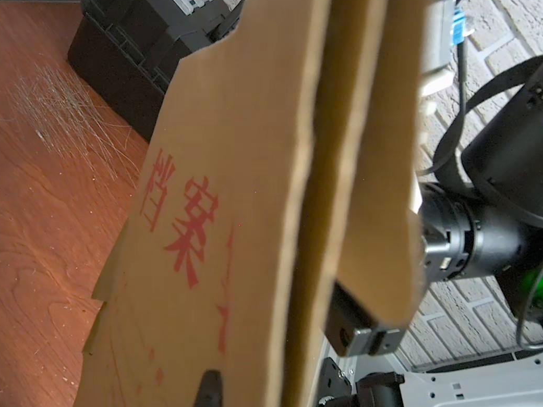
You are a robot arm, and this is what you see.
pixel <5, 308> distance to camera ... 30.6 cm.
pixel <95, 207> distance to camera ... 41.9 cm.
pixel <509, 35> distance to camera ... 55.5 cm.
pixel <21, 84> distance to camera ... 41.3 cm.
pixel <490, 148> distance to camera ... 20.4 cm.
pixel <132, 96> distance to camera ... 49.3 cm.
